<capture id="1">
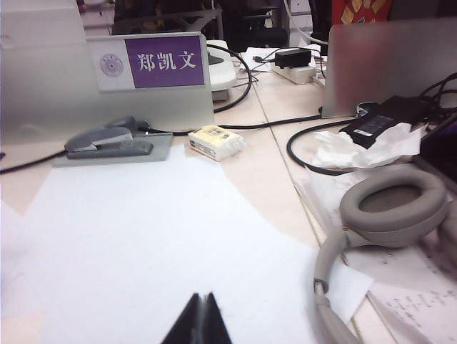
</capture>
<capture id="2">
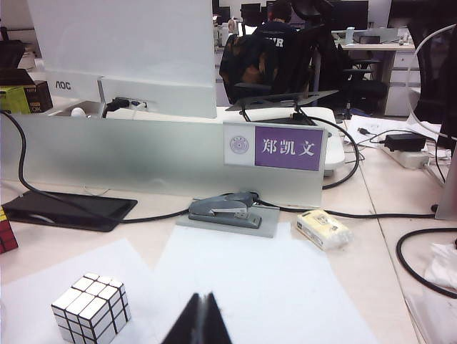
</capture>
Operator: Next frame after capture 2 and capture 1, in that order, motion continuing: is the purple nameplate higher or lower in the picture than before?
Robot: Higher
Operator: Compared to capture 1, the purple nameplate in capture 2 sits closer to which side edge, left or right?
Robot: Right
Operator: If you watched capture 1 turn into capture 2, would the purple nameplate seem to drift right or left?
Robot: Right
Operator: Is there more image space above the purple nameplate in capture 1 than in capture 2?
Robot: No
